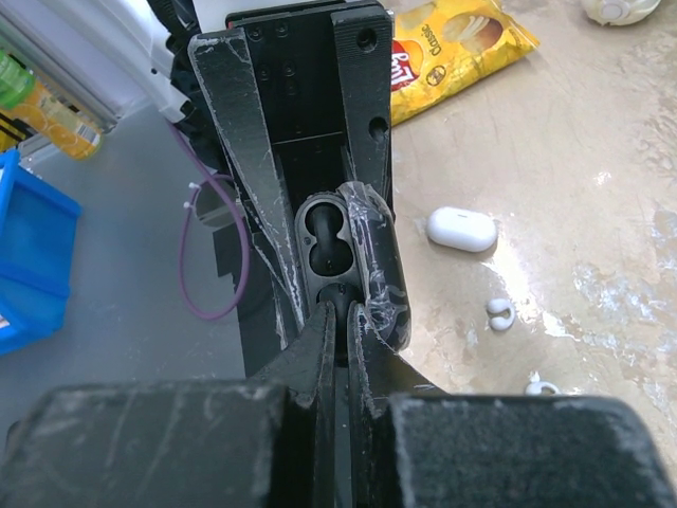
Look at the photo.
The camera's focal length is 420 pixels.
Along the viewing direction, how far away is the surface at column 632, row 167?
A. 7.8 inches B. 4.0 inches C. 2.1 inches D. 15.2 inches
D. 15.2 inches
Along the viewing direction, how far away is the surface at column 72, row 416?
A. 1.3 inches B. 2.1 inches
A. 1.3 inches
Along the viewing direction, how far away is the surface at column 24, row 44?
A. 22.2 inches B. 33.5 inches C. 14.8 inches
A. 22.2 inches
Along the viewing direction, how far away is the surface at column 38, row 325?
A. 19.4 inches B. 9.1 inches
A. 19.4 inches
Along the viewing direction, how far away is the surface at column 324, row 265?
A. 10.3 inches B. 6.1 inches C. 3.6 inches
B. 6.1 inches
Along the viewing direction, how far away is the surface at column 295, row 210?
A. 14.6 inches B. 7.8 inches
B. 7.8 inches
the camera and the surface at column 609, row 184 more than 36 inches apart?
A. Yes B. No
B. No
